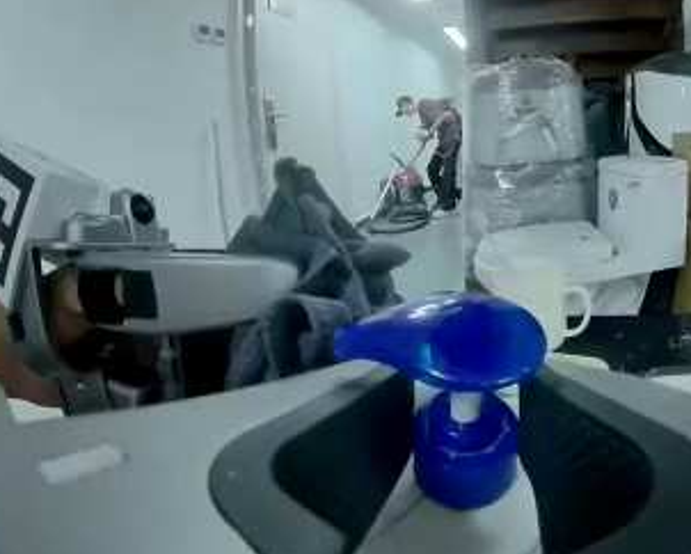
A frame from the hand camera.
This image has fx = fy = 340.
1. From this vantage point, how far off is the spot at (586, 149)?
Estimated at 1028 mm.
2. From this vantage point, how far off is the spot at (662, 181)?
Estimated at 633 mm.
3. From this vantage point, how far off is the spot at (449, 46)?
Estimated at 3576 mm.
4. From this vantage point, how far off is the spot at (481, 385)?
Estimated at 82 mm.
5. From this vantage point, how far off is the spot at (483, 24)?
Estimated at 1591 mm.
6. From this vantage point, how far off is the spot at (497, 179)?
Estimated at 1224 mm.
